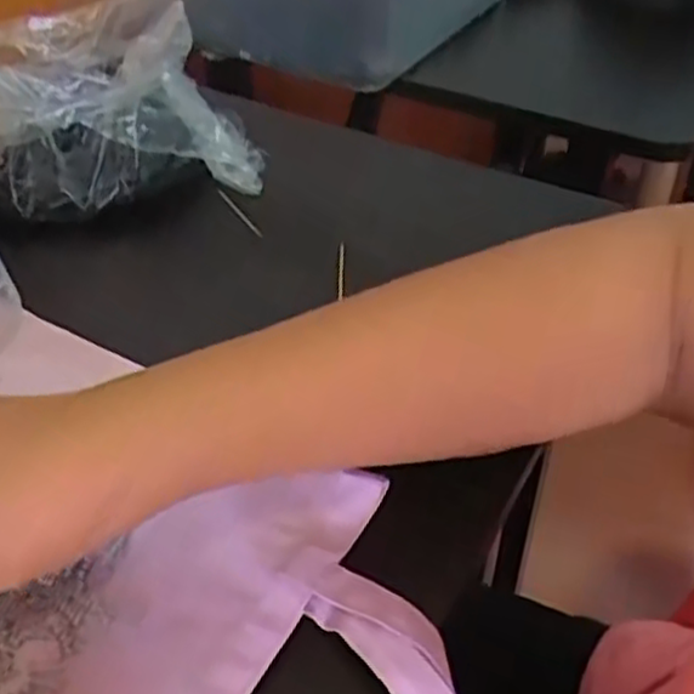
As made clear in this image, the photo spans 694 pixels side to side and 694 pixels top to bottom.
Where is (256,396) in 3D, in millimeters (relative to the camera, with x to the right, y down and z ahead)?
(-32, 18, 299)

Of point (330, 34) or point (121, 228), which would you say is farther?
point (330, 34)

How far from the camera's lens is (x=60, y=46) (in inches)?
20.91

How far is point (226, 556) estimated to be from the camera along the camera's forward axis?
1.077 feet

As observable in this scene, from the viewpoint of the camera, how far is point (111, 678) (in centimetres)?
29.5

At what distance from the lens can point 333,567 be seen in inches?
12.73

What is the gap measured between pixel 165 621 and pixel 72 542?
6.8cm

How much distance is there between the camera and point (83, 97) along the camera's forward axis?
46.1cm

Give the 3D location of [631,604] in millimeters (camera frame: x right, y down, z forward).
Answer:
(395, 357, 1160)

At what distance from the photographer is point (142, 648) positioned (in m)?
0.304

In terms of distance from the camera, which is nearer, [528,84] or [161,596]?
[161,596]

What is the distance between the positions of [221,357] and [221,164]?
0.772 feet

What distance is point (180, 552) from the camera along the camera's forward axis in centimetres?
33.2

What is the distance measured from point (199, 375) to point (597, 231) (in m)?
0.166

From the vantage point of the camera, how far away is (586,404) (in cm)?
32.3

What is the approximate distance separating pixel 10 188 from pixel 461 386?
1.041ft

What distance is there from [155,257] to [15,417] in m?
0.259

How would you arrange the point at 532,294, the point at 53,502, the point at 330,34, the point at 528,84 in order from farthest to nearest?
the point at 528,84
the point at 330,34
the point at 532,294
the point at 53,502

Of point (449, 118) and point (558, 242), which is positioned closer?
point (558, 242)

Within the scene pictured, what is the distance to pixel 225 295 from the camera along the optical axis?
527mm

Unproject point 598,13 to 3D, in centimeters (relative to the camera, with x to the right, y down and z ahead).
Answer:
(22.6, -30.0, 73.4)

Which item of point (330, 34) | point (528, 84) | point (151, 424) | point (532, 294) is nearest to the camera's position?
point (151, 424)

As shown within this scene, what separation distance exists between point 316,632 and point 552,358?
0.441 ft
